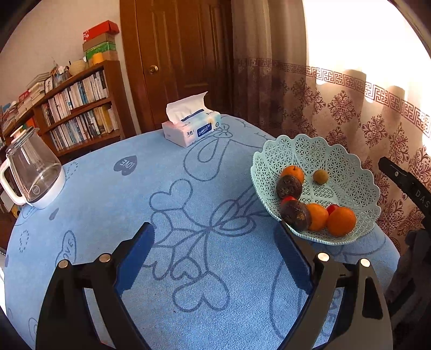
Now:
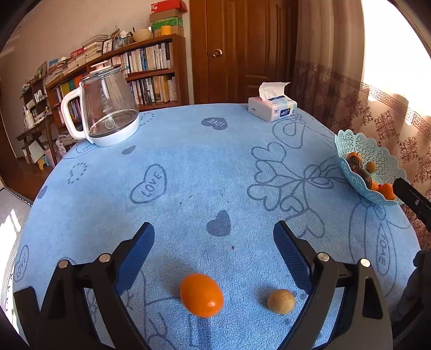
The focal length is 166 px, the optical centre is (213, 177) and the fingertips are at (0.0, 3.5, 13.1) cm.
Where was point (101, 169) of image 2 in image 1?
[37, 238]
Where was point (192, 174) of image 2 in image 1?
[92, 241]
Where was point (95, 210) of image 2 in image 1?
[38, 279]
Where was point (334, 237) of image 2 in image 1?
[244, 306]
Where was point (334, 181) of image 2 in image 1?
[258, 219]
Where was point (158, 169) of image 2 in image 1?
[70, 236]
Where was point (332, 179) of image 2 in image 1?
[254, 216]
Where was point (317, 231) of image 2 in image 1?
[218, 301]
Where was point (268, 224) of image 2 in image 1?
[156, 296]
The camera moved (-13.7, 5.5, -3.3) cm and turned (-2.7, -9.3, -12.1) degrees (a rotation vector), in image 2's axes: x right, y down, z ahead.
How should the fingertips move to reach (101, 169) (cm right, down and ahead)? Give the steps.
Same point in image 1: (37, 238)
Lens distortion: too large to triangulate
Depth by eye ≈ 27.3 cm
Right of the camera ≈ -22.2 cm
Down from the camera ≈ -1.7 cm
From the fingertips = (right, down, depth) - fingertips = (-22.2, -1.7, 27.3) - (0.0, 3.5, 13.1) = (-22.2, -5.2, 14.2) cm
Would closing now pinch that exact spot? no
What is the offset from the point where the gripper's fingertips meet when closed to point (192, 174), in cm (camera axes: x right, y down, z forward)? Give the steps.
Same point in image 1: (92, 241)
Lens distortion: too large to triangulate
Depth by eye ≈ 26.3 cm
Right of the camera = (x - centre x) × depth / focal length = (192 - 213) × 26.3 / 166 = -3.3 cm
Down from the camera = (y - centre y) × depth / focal length = (174 - 177) × 26.3 / 166 = -0.5 cm
From the fingertips = (right, down, depth) - fingertips = (-3.3, -0.5, 26.3) - (0.0, 3.5, 13.1) = (-3.3, -4.0, 13.2) cm
Would closing now pinch that exact spot? no
